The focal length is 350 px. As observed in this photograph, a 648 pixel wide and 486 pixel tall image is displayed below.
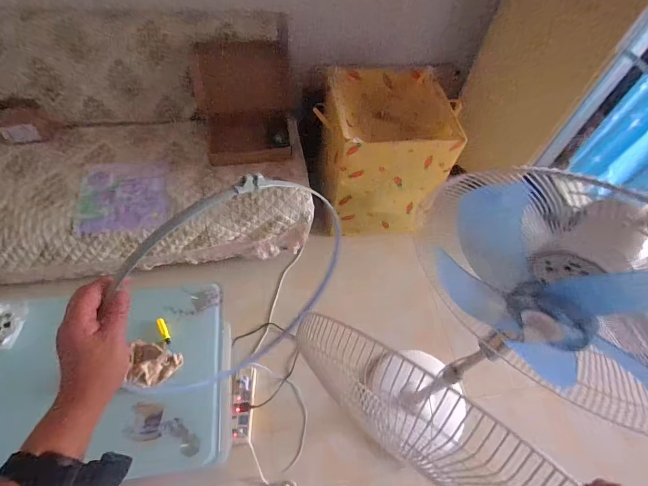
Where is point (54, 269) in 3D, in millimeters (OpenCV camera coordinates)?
(-1122, 111, 1458)

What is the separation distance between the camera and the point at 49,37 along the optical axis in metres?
1.486

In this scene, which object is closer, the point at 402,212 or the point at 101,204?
the point at 101,204

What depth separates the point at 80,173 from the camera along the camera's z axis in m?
1.485

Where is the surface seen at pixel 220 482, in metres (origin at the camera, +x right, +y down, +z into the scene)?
(-0.342, 0.790, 1.158)

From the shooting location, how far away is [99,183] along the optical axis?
4.800 ft

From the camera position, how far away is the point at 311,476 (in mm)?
1292

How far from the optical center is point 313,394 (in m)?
1.420

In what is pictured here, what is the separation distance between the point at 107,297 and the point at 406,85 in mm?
1449

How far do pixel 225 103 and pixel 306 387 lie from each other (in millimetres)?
1295

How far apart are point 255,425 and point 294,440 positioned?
0.528 ft

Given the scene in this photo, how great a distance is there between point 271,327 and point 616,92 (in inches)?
72.53

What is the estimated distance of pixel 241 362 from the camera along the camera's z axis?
1402 mm

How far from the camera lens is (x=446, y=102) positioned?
1.438m

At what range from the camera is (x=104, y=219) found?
1.401m

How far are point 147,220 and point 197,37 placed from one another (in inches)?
31.88

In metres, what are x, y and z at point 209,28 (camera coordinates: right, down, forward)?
(-0.486, -0.906, 1.481)

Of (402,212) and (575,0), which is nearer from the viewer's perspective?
(575,0)

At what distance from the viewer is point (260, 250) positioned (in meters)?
1.625

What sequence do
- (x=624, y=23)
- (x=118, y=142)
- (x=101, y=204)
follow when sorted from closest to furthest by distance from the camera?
(x=624, y=23), (x=101, y=204), (x=118, y=142)

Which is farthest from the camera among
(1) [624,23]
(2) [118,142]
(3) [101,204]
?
(2) [118,142]

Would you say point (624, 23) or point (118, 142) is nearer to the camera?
point (624, 23)

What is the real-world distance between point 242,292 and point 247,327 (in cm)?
15.9
